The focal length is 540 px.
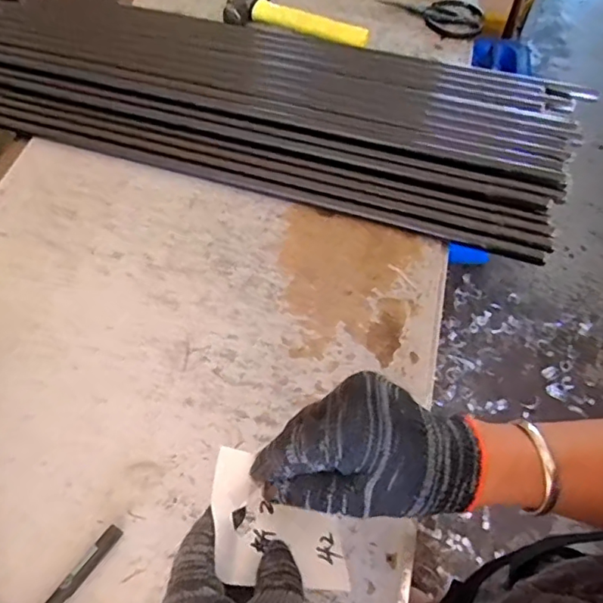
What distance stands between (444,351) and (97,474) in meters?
1.145

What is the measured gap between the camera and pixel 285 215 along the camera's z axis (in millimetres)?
688

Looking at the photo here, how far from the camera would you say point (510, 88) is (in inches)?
30.74

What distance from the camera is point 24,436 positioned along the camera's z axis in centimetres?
52.3

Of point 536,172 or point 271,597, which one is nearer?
point 271,597

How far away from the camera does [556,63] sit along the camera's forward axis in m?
2.263

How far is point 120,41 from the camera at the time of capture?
823 mm

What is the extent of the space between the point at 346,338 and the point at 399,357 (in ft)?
0.200

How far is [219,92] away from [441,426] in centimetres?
60.8

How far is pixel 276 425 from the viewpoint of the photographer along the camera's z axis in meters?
0.541

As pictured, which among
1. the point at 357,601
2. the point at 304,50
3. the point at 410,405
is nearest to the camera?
the point at 410,405

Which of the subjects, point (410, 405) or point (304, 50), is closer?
point (410, 405)

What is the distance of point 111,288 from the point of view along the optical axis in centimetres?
61.9

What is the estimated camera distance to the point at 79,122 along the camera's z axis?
765 mm

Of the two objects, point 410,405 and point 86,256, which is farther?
point 86,256

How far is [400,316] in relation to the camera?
0.615 meters

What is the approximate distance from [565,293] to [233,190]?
1.253 metres

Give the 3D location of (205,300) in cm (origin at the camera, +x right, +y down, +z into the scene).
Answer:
(-10.9, -0.1, 61.3)

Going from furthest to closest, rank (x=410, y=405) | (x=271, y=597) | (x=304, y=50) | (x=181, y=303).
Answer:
(x=304, y=50)
(x=181, y=303)
(x=410, y=405)
(x=271, y=597)

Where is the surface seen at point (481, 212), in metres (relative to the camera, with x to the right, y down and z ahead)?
(0.227, -0.112, 0.677)

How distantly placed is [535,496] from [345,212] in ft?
1.447

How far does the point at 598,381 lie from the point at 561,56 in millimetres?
1497

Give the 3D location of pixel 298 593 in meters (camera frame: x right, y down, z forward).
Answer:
(-0.002, 0.159, 0.292)
